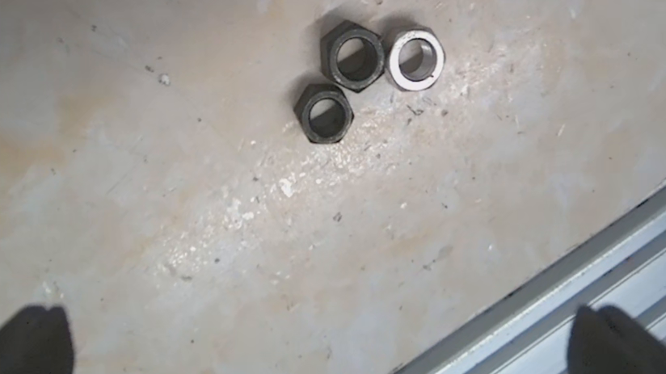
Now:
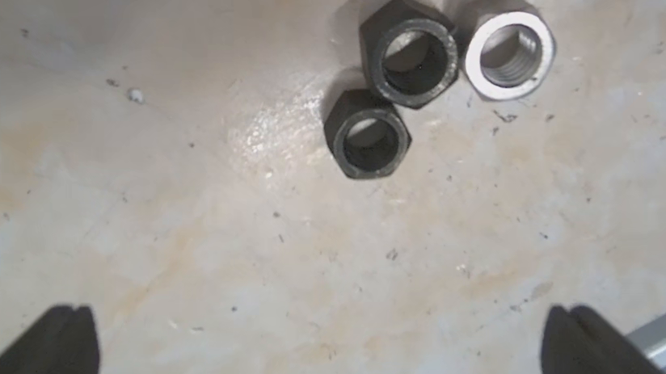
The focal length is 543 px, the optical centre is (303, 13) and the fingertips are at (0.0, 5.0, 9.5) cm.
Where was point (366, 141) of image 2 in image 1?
[322, 121]
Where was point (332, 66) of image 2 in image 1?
[301, 66]
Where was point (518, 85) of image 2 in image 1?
[423, 79]
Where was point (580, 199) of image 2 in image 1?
[468, 177]
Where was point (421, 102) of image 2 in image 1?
[360, 88]
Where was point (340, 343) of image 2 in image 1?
[296, 295]
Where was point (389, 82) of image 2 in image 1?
[340, 72]
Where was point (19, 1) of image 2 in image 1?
[94, 5]
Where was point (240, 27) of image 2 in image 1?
[241, 35]
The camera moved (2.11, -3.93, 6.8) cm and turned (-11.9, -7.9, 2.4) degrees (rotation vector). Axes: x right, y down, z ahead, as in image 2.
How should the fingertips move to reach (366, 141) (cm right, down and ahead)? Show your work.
Match in image 1: (322, 121)
Lens distortion: small
With the camera's turn undone = (322, 121) rotated by (11.9, 7.9, -2.4) degrees = (399, 5)
Parallax in y = 5 - 141 = -136 px
Pixels from centre = 5 - 13 = -8 px
Depth = (focal length * move down - pixels from centre * move ahead) / parallax = (543 * (-3.93) - (-8) * 6.8) / (-136) = (-2133.99 - (-54.4)) / (-136) = -2079.59 / (-136) = 15.3 cm
Right of the camera: about 1.8 cm
Down from the camera: about 3.3 cm
Offset = (right, down, depth) - fingertips = (1.8, 3.3, 15.3) - (0.0, 5.0, 9.5) = (1.8, -1.7, 5.8) cm
If I closed now, would that point be between the fingertips? no
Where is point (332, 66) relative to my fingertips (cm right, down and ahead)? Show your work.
Match in image 1: (301, 66)
Lens distortion: small
With the camera's turn undone = (301, 66) rotated by (11.9, 7.9, -2.4) degrees = (376, -49)
Parallax in y = -49 - 66 = -115 px
Pixels from centre = -49 - 13 = -62 px
Depth = (focal length * move down - pixels from centre * move ahead) / parallax = (543 * (-3.93) - (-62) * 6.8) / (-115) = (-2133.99 - (-421.6)) / (-115) = -1712.39 / (-115) = 14.9 cm
Right of the camera = (x - centre x) * depth / focal length = (332 - 303) * 14.9 / 543 = 0.8 cm
Down from the camera = (y - centre y) * depth / focal length = (66 - 13) * 14.9 / 543 = 1.5 cm
Offset = (right, down, depth) - fingertips = (0.8, 1.5, 14.9) - (0.0, 5.0, 9.5) = (0.8, -3.5, 5.4) cm
If I closed now, would that point be between the fingertips? no
